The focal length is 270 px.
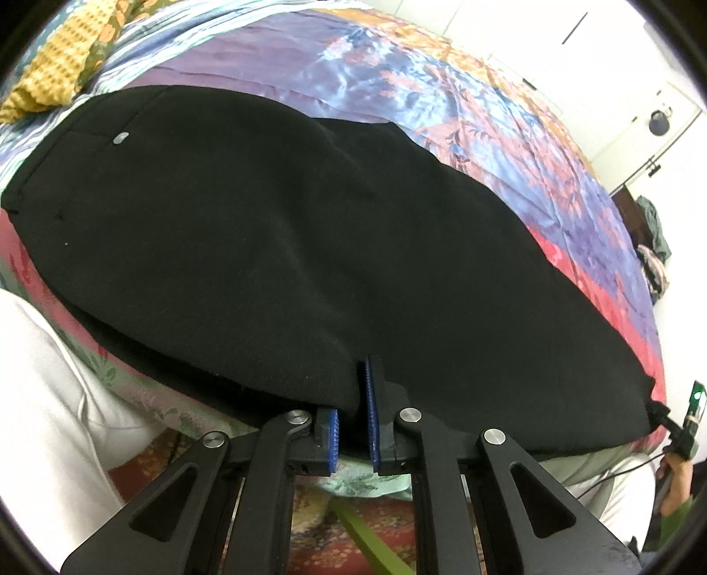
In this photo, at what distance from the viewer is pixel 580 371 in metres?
0.183

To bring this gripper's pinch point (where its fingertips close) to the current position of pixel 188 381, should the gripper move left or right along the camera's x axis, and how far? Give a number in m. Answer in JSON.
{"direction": "left", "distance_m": 0.075}

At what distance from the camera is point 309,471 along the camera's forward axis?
64 mm

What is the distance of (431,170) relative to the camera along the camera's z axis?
202mm

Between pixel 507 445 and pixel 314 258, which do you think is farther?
pixel 314 258

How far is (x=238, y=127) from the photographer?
15.6 cm

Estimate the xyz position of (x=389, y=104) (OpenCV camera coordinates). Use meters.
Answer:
(0.050, -0.240, 0.289)

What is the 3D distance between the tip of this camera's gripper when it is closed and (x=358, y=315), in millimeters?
25

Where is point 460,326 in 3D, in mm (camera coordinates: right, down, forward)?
(68, 21, 160)

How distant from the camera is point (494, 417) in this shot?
0.142 meters

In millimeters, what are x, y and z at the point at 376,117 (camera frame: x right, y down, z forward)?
(29, -196, 263)

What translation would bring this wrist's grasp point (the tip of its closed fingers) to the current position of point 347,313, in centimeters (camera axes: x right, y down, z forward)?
(-0.1, -2.4, 0.6)

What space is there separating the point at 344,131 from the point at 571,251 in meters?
0.346

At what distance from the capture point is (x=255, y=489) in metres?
0.046

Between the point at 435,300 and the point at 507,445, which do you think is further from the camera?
the point at 435,300

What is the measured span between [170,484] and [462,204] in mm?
234

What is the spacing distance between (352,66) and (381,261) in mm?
368

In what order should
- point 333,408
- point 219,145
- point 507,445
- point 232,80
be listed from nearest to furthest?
point 507,445 → point 333,408 → point 219,145 → point 232,80

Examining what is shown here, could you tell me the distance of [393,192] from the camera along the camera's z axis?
0.180 metres

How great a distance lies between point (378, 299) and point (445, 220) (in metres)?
0.086

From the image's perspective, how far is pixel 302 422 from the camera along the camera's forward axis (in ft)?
0.247

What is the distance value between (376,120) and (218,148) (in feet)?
0.621

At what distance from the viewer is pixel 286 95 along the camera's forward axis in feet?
0.777

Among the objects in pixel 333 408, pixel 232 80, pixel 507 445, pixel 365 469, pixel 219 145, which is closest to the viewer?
pixel 507 445

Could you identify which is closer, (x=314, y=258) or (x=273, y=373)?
(x=273, y=373)

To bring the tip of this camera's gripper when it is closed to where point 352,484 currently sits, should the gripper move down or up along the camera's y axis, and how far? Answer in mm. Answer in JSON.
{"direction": "down", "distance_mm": 75}

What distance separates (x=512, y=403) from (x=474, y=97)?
0.582m
